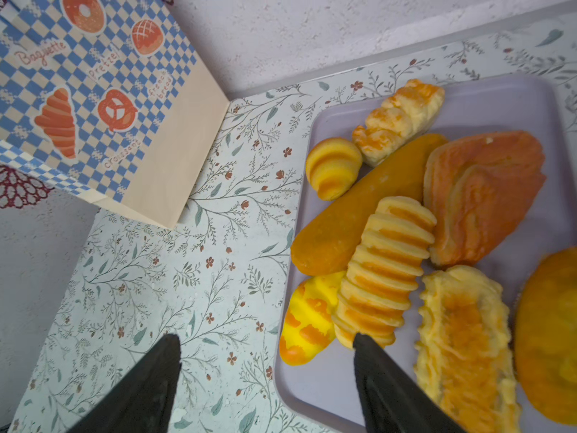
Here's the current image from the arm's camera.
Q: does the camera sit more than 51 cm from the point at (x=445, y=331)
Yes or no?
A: no
